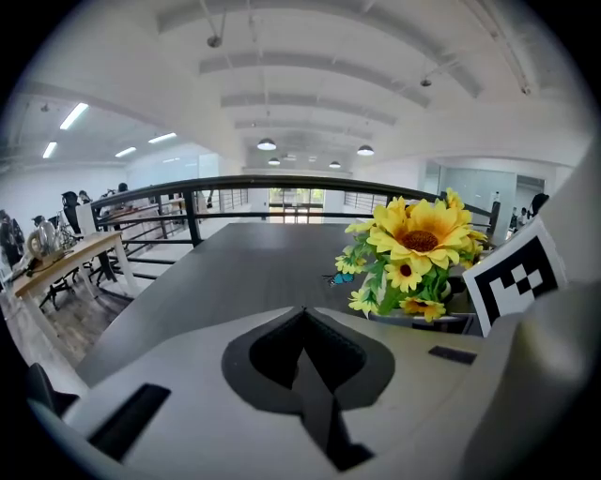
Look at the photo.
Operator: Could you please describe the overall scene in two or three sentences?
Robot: This is a wide, fisheye view of a bright indoor space with a white ceiling, hanging lamps and dark railings. In the foreground, a dark tabletop holds a bunch of yellow artificial-looking flowers beside a tilted card with a black-and-white square pattern. Desks, chairs and other work areas can be seen in the background.
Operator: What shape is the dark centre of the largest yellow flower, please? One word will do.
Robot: Round
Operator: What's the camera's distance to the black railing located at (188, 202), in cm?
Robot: About 74.6 cm.
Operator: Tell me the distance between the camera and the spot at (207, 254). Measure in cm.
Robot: About 38.7 cm.
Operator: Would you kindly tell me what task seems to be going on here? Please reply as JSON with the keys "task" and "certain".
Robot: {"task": "unclear; the gripper is facing a tabletop with yellow flowers and nothing is plainly being held", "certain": false}
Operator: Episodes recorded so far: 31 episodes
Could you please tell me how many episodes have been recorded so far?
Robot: 31 episodes
